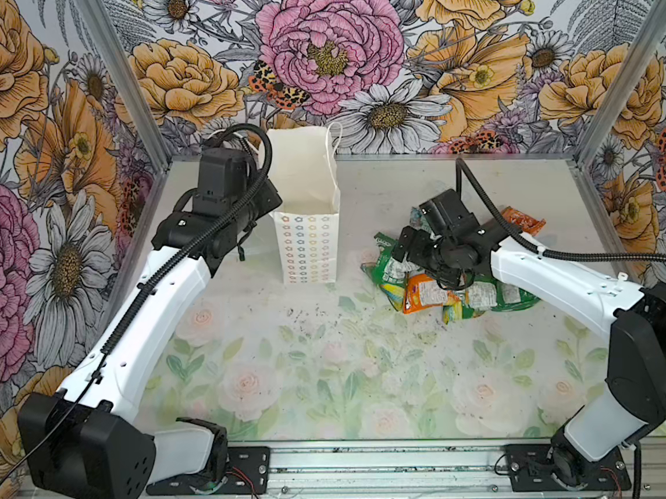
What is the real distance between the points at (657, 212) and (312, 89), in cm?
84.7
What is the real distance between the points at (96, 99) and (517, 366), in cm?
104.9
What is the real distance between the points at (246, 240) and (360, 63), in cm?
56.5
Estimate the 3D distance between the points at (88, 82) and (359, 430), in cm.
89.1
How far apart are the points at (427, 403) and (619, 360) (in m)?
0.442
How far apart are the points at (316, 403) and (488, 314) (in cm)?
39.8
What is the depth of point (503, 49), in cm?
101.8
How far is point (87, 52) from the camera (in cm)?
93.7
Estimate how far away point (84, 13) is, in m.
0.911
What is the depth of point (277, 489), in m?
0.740
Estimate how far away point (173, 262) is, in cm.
49.1
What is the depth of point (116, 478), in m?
0.400
